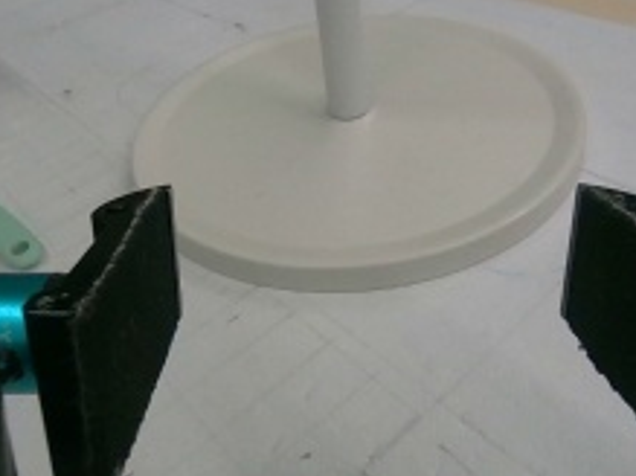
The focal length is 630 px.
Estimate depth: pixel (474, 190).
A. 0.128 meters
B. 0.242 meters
B
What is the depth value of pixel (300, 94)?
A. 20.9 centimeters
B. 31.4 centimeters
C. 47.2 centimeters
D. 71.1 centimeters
B
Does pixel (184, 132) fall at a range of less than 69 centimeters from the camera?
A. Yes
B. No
A
